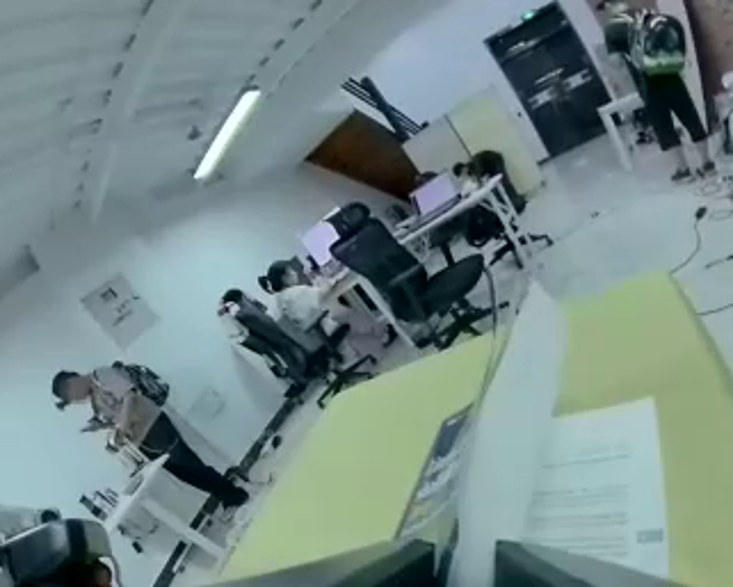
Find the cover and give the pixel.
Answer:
(494,492)

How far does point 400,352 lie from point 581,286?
162.1 centimetres

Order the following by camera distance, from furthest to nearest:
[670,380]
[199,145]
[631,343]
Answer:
1. [199,145]
2. [631,343]
3. [670,380]

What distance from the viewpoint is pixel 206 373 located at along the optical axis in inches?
136.18

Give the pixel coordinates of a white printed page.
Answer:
(610, 483)

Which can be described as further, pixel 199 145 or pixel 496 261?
pixel 199 145

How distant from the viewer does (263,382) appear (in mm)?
3842

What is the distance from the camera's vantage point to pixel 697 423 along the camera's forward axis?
0.501 feet

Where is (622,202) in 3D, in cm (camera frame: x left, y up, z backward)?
(-218.7, 94.0, -256.2)

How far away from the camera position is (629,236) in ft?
6.451

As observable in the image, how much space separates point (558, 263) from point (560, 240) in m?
0.462

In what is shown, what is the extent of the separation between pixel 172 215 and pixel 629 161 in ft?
17.064

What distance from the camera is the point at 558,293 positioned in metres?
1.947

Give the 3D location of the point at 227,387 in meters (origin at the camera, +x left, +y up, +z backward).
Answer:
(1.469, -0.905, -3.527)

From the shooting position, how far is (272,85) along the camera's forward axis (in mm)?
3693

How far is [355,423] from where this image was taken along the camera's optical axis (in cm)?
54.4

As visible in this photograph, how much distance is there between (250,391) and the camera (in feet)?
12.072

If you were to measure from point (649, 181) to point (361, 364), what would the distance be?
3.243 metres

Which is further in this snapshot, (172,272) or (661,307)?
(172,272)
